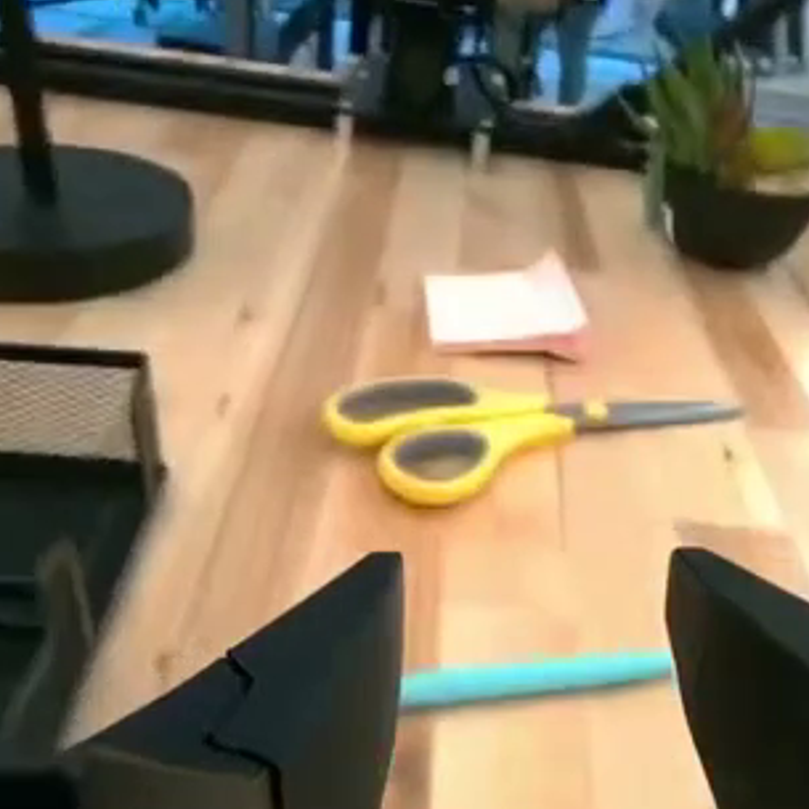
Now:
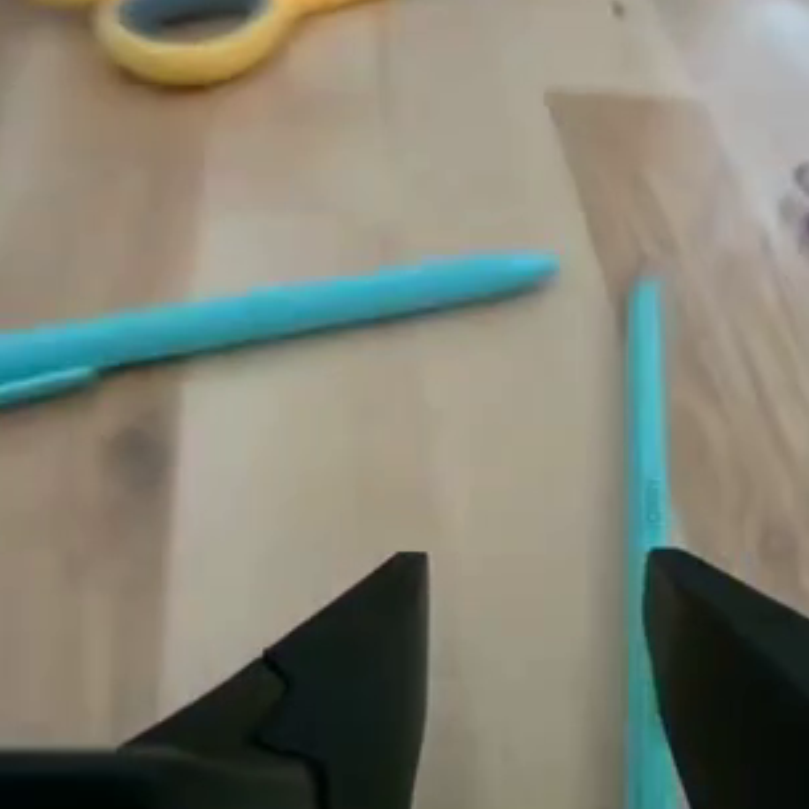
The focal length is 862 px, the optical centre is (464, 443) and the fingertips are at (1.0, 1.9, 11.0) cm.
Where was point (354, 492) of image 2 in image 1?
out of view
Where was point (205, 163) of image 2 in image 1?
[444, 563]
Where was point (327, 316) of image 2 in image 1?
[527, 687]
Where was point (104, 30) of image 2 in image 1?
[382, 466]
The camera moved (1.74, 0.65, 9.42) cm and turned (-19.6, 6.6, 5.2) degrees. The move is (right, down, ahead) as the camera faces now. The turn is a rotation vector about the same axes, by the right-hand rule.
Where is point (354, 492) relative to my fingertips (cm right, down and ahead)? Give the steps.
In image 1: out of view, so can't triangulate
Estimated depth ≈ 14.9 cm
Right of the camera = (x - centre x) · depth / focal length = (354 - 464) · 14.9 / 862 = -1.9 cm
Down from the camera = (y - centre y) · depth / focal length = (492 - 443) · 14.9 / 862 = 0.8 cm
Offset = (right, down, depth) - fingertips = (-1.9, 0.8, 14.9) - (1.0, 1.9, 11.0) = (-2.9, -1.1, 3.9) cm
Between the fingers? no
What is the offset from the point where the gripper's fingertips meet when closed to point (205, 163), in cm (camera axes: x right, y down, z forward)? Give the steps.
In image 1: (444, 563)
Lens distortion: small
With the camera's turn undone = (444, 563) rotated by (19.6, -6.6, -5.2) degrees = (340, 271)
Parallax in x = 340 - 205 = 135 px
Pixels from centre = 340 - 464 = -124 px
Depth = (focal length · move right - pixels from centre · move ahead) / parallax = (862 · 1.74 - (-124) · 9.42) / 135 = (1499.88 - (-1168.08)) / 135 = 2667.96 / 135 = 19.8 cm
Right of the camera = (x - centre x) · depth / focal length = (205 - 464) · 19.8 / 862 = -5.9 cm
Down from the camera = (y - centre y) · depth / focal length = (163 - 443) · 19.8 / 862 = -6.4 cm
Offset = (right, down, depth) - fingertips = (-5.9, -6.4, 19.8) - (1.0, 1.9, 11.0) = (-6.9, -8.3, 8.8) cm
Between the fingers? no
